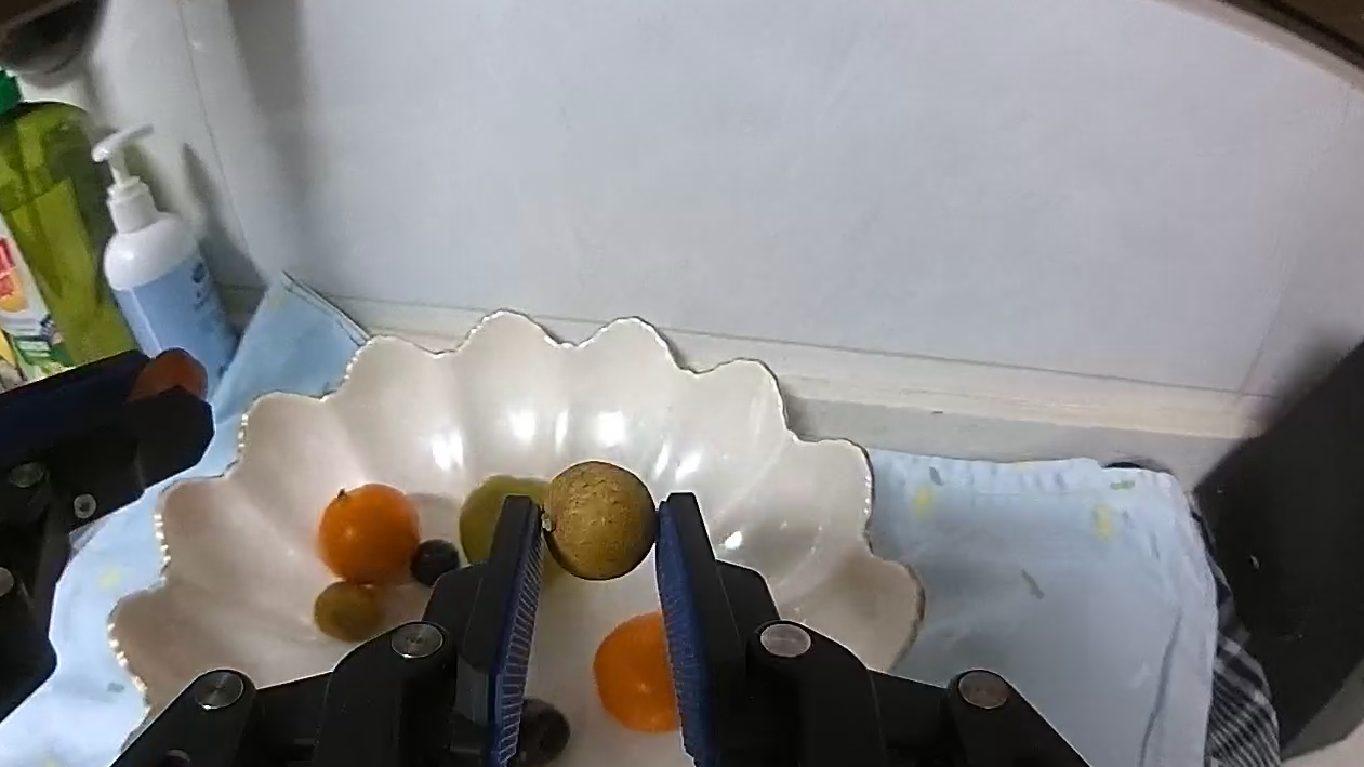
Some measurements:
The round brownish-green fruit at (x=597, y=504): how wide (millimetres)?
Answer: 19 millimetres
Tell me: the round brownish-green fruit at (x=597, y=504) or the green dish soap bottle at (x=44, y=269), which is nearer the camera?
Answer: The round brownish-green fruit, it seems.
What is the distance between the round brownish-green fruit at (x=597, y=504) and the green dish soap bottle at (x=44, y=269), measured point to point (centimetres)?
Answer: approx 36.3 centimetres
